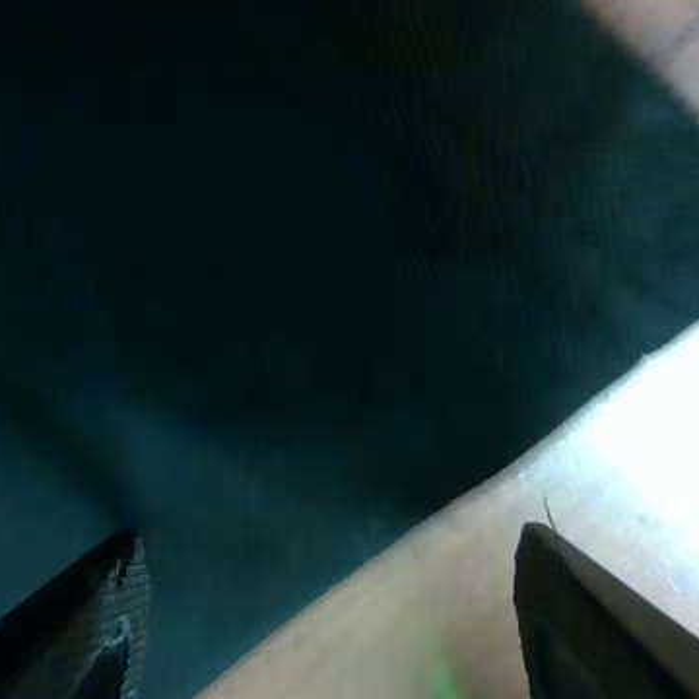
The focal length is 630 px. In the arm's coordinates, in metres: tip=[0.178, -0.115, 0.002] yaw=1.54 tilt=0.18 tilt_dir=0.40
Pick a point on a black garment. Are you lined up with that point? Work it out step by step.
Black garment: at (204, 263)
Spot straight below the gripper: (316, 468)
Offset right in the picture ~ -0.015 m
Offset up in the picture ~ 0.042 m
Picture right, in the arm's axes = (cos(yaw), sin(yaw)) = (cos(1.54), sin(1.54)) = (0.031, 1.000)
Picture up, in the arm's axes = (-sin(yaw), cos(yaw)) = (-1.000, 0.031)
Move = offset right * picture right + offset up * picture up = -0.015 * (0.031, 1.000) + 0.042 * (-1.000, 0.031) = (-0.042, -0.014) m
Target = tip + move = (0.178, -0.115) + (-0.042, -0.014) = (0.136, -0.129) m
Distance to move = sqrt((-0.042)**2 + (-0.014)**2) = 0.044 m
Lined up (within 0.02 m)? 0.044 >= 0.02, so no
